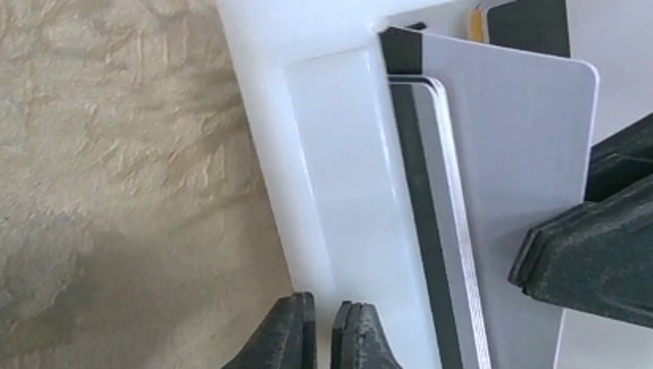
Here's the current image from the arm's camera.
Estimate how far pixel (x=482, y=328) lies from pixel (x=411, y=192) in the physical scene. 1.4 inches
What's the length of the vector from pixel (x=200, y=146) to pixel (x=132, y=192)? 0.9 inches
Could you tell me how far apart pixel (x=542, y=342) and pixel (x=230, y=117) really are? 3.7 inches
